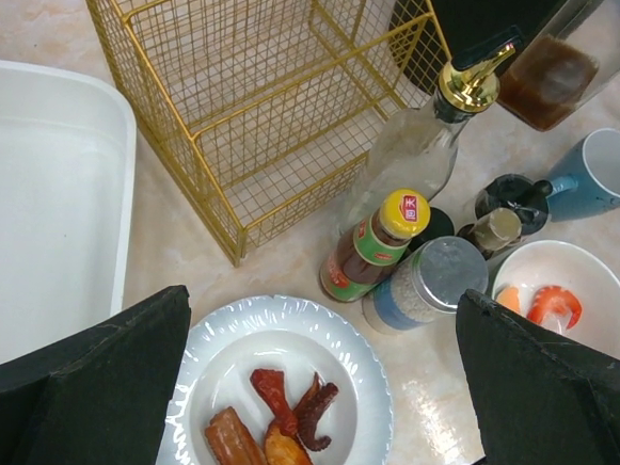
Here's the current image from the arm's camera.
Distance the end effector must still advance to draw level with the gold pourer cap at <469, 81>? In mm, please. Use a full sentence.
Only counting the approach direction, the gold pourer cap at <469, 81> is forward of the fingertip plane by 151 millimeters.
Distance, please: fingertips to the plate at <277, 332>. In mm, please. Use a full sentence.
Measured at the fingertips, my distance to the plate at <277, 332> is 285 millimeters.
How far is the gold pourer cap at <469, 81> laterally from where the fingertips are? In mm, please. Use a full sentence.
I need to move sideways to line up with the gold pourer cap at <469, 81>, and the move is 84 millimeters right.
